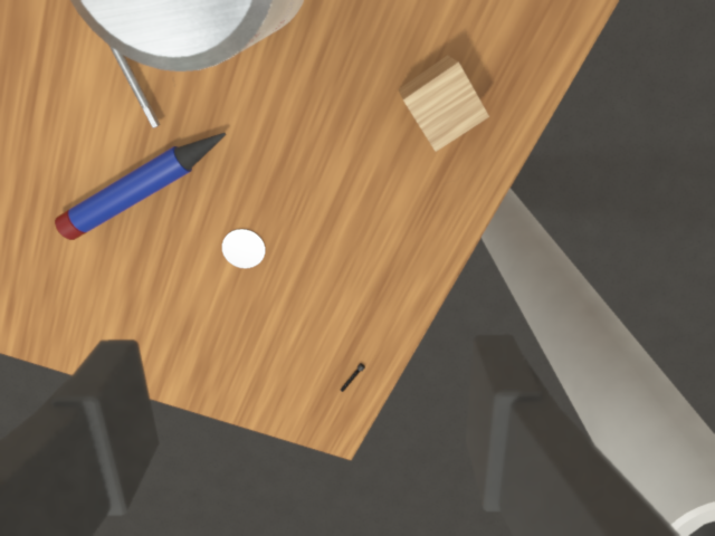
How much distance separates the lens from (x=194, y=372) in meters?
0.345

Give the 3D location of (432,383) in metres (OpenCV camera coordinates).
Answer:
(0.191, 0.293, 1.395)

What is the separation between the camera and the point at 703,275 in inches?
49.92

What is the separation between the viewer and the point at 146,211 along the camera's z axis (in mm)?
296

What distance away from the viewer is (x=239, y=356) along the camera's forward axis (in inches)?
13.38

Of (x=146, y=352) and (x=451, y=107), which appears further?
(x=146, y=352)

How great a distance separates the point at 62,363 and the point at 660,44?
113.8 centimetres

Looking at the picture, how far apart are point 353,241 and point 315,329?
0.205 feet

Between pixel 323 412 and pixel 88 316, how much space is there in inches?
6.13

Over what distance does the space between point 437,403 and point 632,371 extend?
952mm

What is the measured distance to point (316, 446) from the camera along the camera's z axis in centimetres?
37.4

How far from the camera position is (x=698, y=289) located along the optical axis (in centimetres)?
128.5

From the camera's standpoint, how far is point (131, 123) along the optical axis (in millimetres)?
275

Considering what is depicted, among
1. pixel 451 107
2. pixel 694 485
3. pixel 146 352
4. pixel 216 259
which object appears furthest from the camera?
pixel 694 485

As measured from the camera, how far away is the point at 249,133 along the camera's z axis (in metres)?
0.278

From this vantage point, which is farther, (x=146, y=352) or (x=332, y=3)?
(x=146, y=352)

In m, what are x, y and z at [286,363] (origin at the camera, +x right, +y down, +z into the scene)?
(-0.044, 0.059, 0.343)
